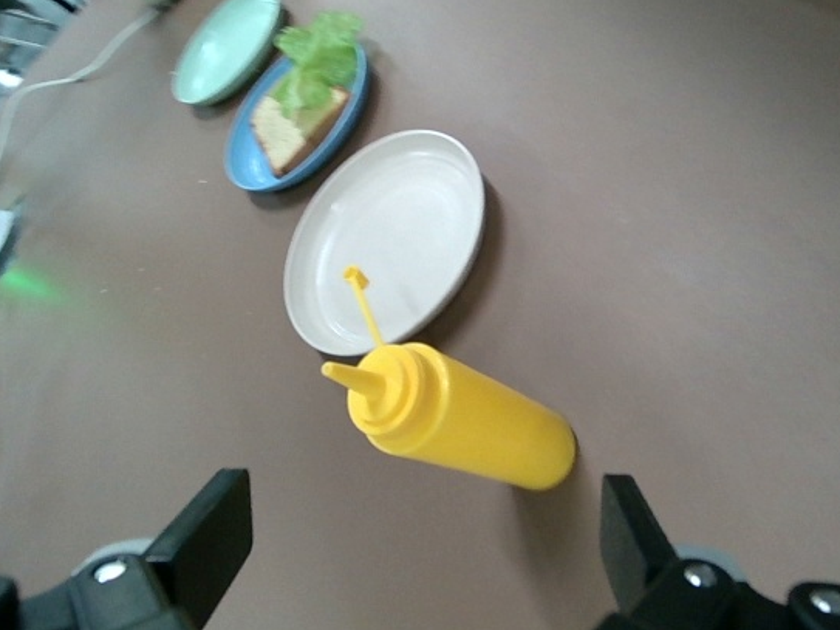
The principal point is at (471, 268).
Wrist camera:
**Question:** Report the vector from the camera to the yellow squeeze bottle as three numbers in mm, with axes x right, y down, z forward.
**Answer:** (-20, 54, 239)

